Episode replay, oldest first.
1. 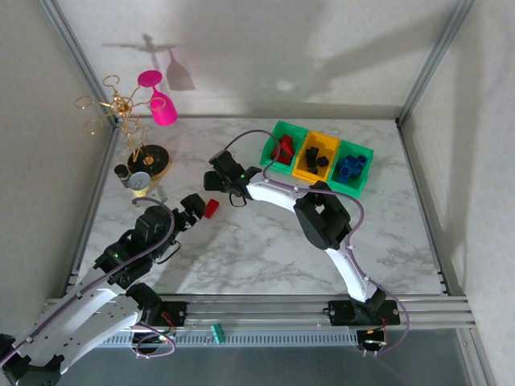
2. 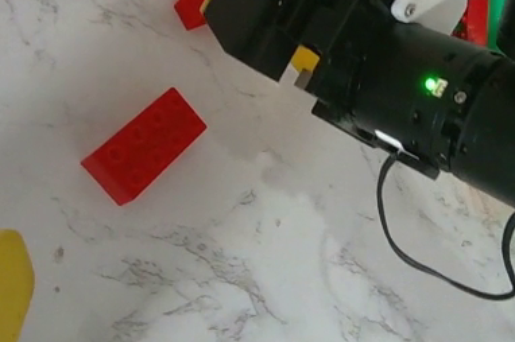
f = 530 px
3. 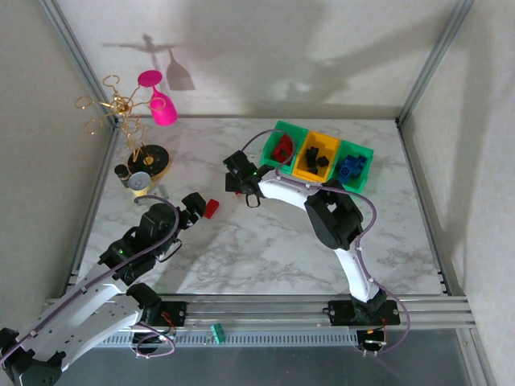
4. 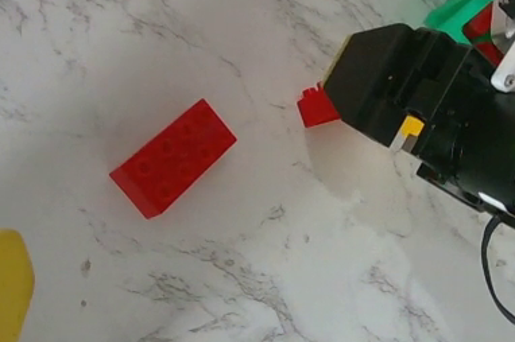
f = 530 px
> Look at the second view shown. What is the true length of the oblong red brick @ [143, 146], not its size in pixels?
2.6 inches
